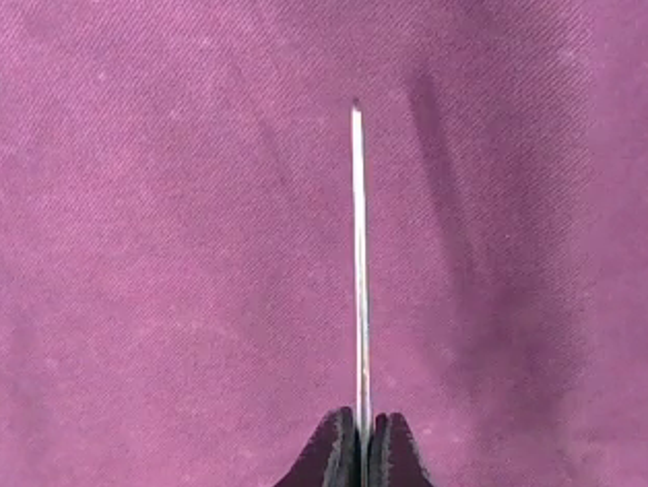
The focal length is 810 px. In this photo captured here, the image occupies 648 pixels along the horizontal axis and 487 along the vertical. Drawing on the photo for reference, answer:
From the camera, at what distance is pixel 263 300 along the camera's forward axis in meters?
0.179

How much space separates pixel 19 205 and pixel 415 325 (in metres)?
0.089

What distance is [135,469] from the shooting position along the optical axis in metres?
0.210

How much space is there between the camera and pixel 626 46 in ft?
0.456

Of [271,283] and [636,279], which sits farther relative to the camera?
[271,283]

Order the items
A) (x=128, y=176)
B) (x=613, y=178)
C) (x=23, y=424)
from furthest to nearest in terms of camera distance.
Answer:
1. (x=23, y=424)
2. (x=128, y=176)
3. (x=613, y=178)

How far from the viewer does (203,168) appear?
16.9 cm

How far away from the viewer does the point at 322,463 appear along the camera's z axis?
0.111 metres

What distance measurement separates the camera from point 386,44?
0.150 metres

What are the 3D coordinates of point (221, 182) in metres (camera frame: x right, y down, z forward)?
(-0.020, -0.012, 0.169)

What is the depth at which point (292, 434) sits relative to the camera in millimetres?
194

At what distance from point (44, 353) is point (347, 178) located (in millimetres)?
90

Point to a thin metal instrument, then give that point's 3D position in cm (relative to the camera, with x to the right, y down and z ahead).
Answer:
(360, 246), at (0.8, 0.1, 16.6)

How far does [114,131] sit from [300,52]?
0.042 m

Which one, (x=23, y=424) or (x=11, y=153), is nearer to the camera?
(x=11, y=153)

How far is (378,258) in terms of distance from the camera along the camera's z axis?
0.168 metres

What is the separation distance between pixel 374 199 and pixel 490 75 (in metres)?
0.033

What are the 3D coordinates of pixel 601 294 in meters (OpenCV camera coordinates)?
(0.056, 0.010, 0.160)
